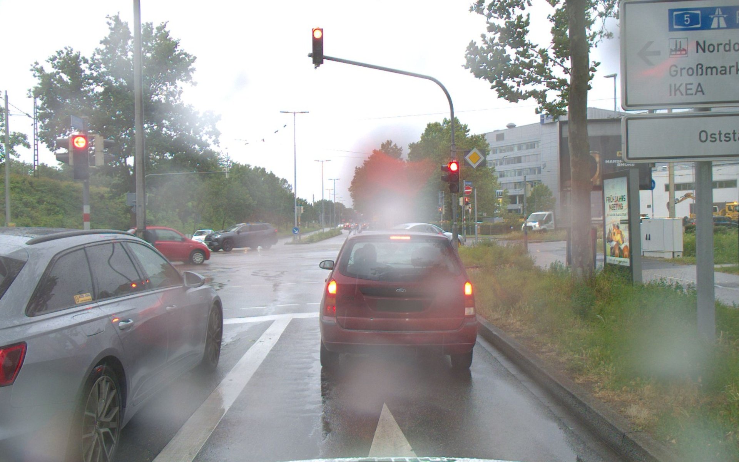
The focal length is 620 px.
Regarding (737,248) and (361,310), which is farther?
(737,248)

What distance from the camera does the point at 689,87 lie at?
6726 millimetres

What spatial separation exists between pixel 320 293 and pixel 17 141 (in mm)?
47264

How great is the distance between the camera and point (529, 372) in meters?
7.03

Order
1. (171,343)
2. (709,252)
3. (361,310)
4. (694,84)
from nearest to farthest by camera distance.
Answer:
(171,343) < (361,310) < (694,84) < (709,252)

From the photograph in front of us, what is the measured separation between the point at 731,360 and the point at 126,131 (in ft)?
229

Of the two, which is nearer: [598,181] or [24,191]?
[598,181]

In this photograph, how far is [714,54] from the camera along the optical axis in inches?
264

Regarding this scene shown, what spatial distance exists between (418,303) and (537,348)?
6.45 feet

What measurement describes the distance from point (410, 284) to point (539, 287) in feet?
19.3

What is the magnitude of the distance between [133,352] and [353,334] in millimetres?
2682

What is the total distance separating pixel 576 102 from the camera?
7064 mm

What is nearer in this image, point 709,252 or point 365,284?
point 365,284

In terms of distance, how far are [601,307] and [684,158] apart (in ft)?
10.5

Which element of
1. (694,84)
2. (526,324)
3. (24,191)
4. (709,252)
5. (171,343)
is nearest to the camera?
(171,343)

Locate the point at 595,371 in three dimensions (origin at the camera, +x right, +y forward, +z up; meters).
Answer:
(2.48, 7.00, -1.55)

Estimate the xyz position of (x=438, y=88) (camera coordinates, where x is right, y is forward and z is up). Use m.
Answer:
(1.67, 16.63, 3.55)

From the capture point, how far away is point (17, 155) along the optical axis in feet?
152

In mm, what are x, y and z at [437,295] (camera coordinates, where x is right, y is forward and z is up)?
(612, 6119, -636)

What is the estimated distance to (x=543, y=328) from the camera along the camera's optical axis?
26.7 ft

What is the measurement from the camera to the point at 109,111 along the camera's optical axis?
6408 cm

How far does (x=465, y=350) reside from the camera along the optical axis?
6075mm

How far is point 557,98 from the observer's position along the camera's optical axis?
702 centimetres
